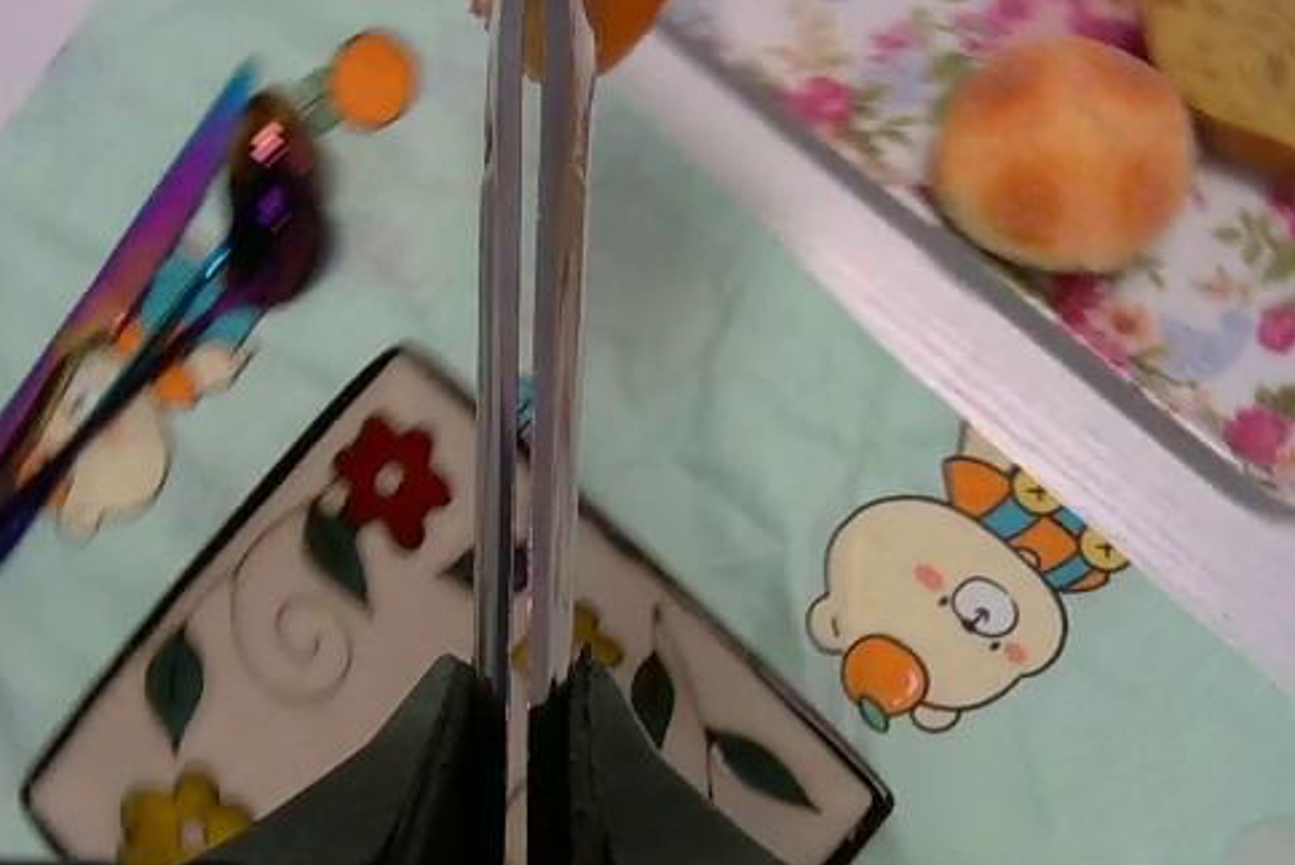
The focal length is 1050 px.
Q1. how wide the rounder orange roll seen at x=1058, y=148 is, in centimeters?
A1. ~6.8 centimeters.

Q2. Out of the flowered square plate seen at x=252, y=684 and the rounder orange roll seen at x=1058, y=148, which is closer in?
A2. The rounder orange roll.

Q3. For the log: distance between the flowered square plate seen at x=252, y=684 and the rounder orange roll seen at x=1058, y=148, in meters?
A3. ~0.291 meters.

